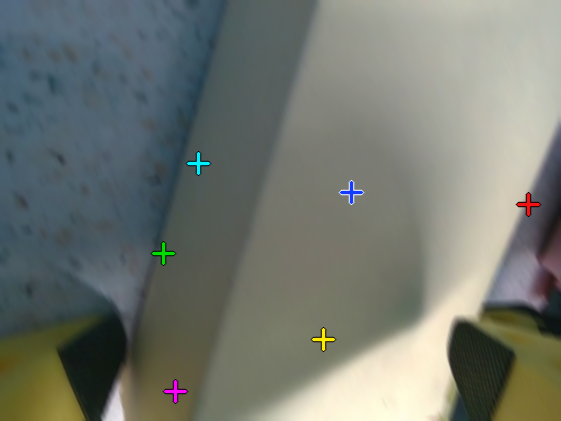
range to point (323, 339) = 8.2 centimetres
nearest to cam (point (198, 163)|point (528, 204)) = Point (198, 163)
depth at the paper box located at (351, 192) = 7.3 centimetres
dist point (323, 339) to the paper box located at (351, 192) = 3.6 centimetres
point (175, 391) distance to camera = 7.5 centimetres
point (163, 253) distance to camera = 8.8 centimetres
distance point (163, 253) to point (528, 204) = 22.2 centimetres
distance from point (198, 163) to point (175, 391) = 5.2 centimetres
